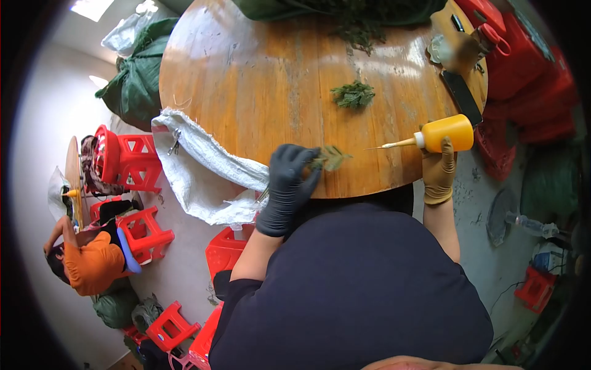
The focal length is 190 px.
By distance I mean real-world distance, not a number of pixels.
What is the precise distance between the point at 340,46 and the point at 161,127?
0.55 m

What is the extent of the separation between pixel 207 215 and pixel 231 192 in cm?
26.8

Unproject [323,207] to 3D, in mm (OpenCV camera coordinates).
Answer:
(45, 57, 442)

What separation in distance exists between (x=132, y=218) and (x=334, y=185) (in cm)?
184.5

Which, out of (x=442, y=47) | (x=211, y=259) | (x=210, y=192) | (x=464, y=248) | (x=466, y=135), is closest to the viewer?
(x=466, y=135)

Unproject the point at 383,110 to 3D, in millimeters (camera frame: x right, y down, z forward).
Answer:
(172, -156, 363)

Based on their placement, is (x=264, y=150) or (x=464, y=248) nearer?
(x=264, y=150)

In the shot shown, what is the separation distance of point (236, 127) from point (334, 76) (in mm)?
253

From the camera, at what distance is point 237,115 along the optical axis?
405mm

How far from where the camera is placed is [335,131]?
37.8 cm

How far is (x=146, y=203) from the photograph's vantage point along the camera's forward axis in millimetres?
1406

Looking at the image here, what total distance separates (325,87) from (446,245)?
1.412 feet

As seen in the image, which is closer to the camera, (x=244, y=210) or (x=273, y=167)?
(x=273, y=167)

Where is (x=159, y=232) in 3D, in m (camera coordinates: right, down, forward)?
(-1.214, 0.409, 1.209)

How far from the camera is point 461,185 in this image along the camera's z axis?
0.99 metres

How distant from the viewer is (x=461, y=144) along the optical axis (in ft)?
0.80

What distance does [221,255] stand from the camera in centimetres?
70.7

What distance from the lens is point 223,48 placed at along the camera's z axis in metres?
0.40

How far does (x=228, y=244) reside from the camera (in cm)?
72.8

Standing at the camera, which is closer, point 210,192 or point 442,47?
point 442,47

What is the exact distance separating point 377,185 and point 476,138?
1174 millimetres

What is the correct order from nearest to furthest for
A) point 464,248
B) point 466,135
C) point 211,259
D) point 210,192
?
1. point 466,135
2. point 210,192
3. point 211,259
4. point 464,248

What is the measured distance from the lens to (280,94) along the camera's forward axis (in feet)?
1.28
